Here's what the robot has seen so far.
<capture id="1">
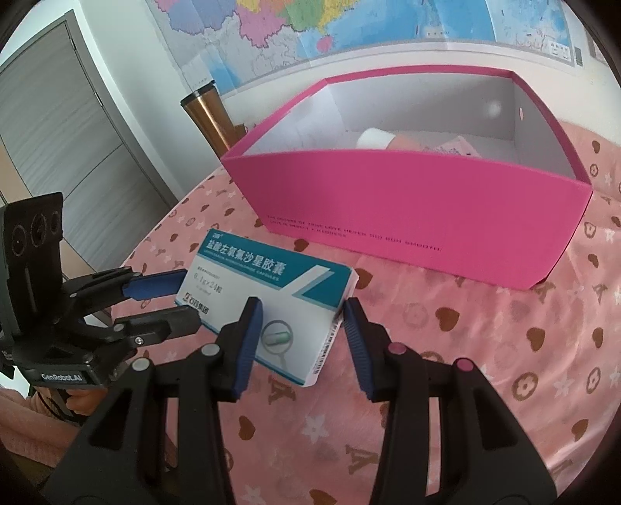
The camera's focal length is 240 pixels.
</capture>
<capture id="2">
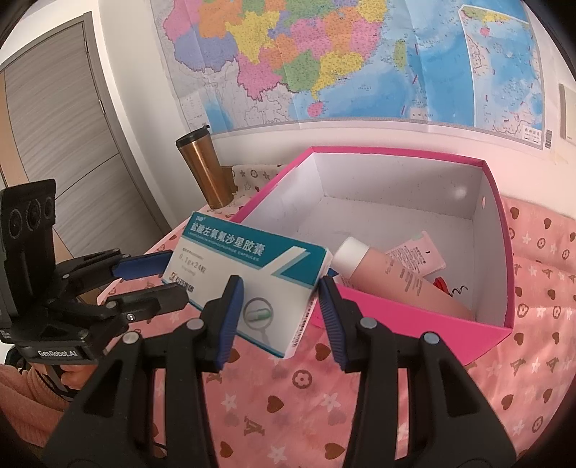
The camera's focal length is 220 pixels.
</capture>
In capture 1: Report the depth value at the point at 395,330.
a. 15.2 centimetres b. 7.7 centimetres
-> a.
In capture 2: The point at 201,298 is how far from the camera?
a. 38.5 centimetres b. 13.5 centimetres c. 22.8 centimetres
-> b.
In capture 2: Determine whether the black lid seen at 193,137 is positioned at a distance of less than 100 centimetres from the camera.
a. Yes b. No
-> a.
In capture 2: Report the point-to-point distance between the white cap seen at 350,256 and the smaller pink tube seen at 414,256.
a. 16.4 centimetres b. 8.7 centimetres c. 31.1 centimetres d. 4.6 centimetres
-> b.
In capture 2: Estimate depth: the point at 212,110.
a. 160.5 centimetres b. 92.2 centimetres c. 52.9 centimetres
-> c.
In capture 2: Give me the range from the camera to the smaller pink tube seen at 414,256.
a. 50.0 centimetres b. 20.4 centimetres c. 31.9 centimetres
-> b.
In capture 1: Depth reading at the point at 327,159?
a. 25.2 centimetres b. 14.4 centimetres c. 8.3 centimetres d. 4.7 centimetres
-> b.
